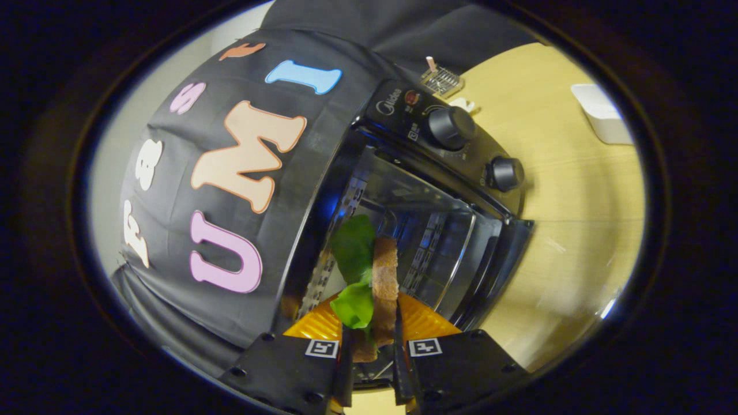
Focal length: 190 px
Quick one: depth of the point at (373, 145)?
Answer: roughly 10.3 cm
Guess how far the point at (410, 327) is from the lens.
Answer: roughly 8.1 cm
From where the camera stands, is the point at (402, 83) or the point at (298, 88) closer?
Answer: the point at (402, 83)
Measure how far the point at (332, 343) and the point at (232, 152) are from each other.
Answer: roughly 66.0 cm
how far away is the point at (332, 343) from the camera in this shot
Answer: roughly 6.1 cm
